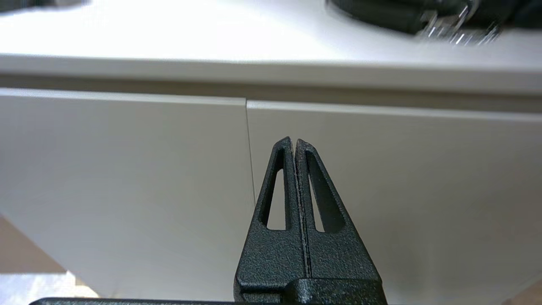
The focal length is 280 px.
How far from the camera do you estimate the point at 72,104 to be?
0.345 metres

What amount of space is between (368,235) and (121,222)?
1.492 ft

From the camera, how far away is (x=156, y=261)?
0.618 meters

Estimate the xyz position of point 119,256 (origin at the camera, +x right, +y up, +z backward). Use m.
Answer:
(-0.352, -0.232, -0.629)

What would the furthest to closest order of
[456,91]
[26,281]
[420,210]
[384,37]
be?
[26,281]
[420,210]
[384,37]
[456,91]

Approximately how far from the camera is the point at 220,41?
0.315m

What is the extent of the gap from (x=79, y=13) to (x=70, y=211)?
0.353 m

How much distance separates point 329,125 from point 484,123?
0.544 feet

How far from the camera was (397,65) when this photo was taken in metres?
0.271

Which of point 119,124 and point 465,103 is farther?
point 119,124

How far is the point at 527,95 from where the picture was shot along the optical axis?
10.80 inches

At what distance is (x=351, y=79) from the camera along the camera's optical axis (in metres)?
0.284

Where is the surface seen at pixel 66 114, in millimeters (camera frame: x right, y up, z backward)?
(-269, 56, -356)

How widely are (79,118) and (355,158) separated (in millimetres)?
364

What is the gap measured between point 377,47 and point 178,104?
0.235 m

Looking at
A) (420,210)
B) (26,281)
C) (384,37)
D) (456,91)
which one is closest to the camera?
(456,91)

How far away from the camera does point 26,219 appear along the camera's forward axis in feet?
1.844

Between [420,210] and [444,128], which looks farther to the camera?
[420,210]

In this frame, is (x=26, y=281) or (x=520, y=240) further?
(x=26, y=281)

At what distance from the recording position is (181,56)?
29.0 cm

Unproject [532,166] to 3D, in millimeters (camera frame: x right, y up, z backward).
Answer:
(309, -12, -322)

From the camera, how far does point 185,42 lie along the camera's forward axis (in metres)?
0.315

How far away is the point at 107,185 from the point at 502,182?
57.2 centimetres
